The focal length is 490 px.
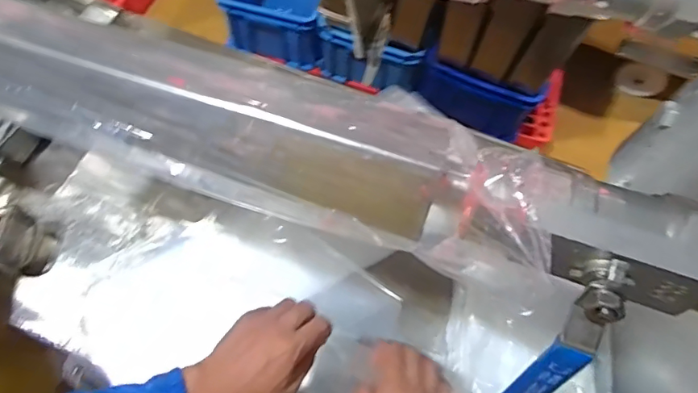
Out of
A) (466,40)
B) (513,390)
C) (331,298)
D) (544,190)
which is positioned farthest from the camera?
(466,40)

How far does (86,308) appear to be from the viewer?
86.1 centimetres

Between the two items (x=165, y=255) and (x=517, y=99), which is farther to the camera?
(x=517, y=99)

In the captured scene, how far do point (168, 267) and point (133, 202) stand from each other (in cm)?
15.6

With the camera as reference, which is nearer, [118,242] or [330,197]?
[330,197]

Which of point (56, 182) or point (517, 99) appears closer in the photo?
point (56, 182)

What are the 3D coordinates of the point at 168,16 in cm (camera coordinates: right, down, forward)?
(-75.7, -75.2, 192.7)

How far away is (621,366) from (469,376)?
0.203 metres

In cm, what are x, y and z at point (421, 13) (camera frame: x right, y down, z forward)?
(20.4, -52.4, 137.7)

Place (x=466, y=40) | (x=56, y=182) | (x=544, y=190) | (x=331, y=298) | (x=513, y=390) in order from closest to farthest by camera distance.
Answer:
(x=544, y=190) < (x=513, y=390) < (x=331, y=298) < (x=56, y=182) < (x=466, y=40)

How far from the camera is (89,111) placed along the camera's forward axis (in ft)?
1.355

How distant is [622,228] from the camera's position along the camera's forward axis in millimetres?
362

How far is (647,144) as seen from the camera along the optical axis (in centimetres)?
49.5

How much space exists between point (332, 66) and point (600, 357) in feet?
4.043

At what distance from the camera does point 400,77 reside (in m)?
1.615

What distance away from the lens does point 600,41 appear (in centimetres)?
169.8

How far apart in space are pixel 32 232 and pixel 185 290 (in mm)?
302

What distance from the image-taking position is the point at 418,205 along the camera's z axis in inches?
15.03

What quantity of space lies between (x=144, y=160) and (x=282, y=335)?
0.779 feet

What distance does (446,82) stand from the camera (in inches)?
59.33

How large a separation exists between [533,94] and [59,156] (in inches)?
48.46

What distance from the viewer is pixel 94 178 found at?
976 millimetres

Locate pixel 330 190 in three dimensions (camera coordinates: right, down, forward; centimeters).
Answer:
(-1.6, -0.6, 39.6)
